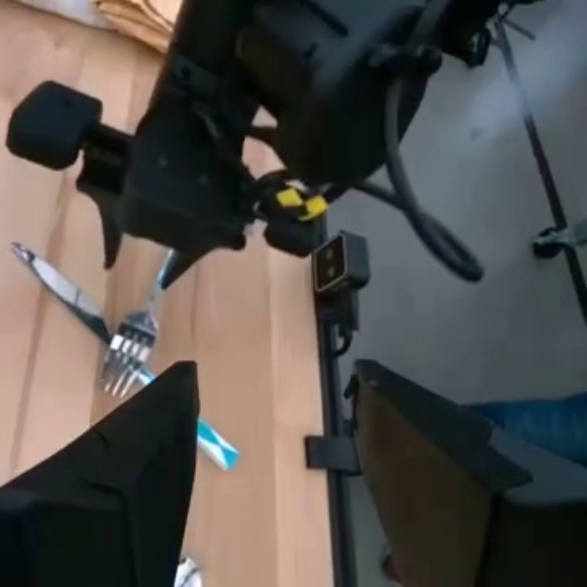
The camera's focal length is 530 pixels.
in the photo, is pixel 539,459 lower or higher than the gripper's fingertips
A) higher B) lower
B
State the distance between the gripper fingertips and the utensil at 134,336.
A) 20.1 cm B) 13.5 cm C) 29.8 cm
C
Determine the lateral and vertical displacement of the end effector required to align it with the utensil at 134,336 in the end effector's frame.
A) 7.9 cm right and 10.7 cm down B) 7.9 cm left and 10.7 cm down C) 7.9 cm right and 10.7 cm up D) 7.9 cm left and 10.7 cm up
B
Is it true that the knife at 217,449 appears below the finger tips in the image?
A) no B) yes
B
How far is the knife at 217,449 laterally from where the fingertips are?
1.6 cm left
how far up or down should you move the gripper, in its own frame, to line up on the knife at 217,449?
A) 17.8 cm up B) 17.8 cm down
B
